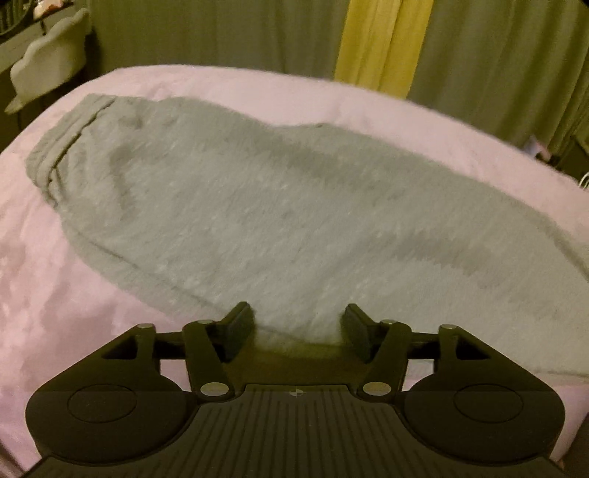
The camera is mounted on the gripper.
### For this image, determine the depth of pixel (269,219). Give it in centimetres.
Around 20.0 centimeters.

### Please compute the straight-line distance between pixel (269,219) and pixel (333,233). Give it in centimetres.
Roughly 4.7 centimeters.

### Which is farther out, pixel (208,199) or pixel (477,144)?
The farther one is pixel (477,144).

### How far is pixel (135,134) from me, looking through this camera (centimetres)?
Roughly 22.2 centimeters from the viewpoint.

### How far is pixel (258,154) from me, looking through this camera (centimetres)?
It's roughly 23.5 centimeters from the lens.

### Which is closer to the camera if you compare pixel (333,233) and pixel (437,28)?
Pixel (333,233), by the look of it.

